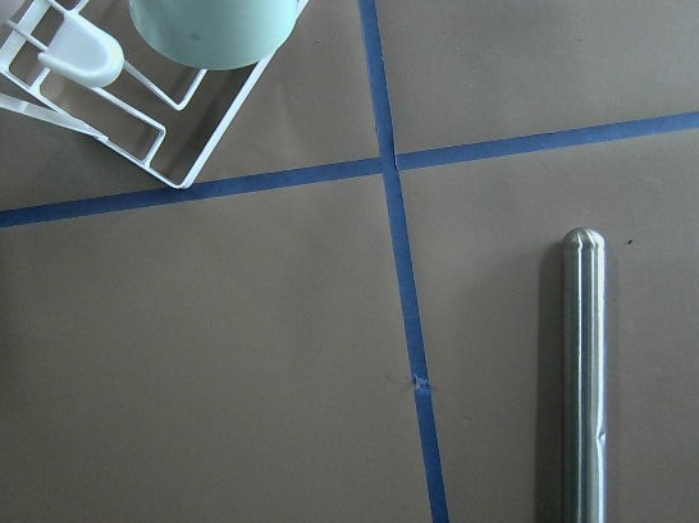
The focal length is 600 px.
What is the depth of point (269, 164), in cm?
35.5
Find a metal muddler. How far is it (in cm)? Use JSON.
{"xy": [584, 244], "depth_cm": 34.3}
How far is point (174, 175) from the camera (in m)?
0.35
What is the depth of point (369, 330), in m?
0.36
